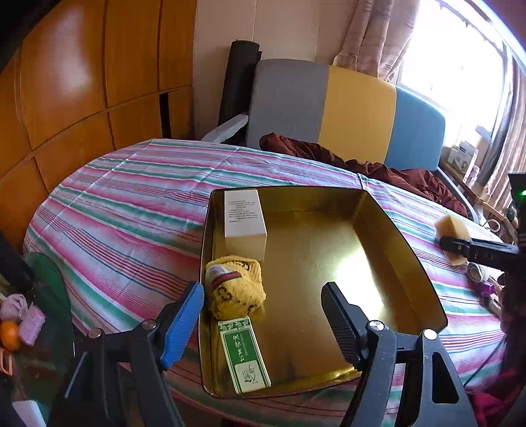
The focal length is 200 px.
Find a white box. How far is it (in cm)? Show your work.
Location: (245, 230)
Edge pixels: (224, 226), (264, 224)
Size in the image = √((264 - 224)² + (226 - 224)²) = 40 px
Real size ≈ 4.9 cm
Depth = focal length · real size / size in the image = 200 · 4.9 / 40 = 24.5 cm
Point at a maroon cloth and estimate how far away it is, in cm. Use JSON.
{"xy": [419, 181], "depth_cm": 57.1}
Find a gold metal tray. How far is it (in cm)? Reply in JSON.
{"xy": [325, 233], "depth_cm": 31.9}
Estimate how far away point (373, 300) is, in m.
0.233
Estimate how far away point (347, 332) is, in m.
0.074
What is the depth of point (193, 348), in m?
0.181
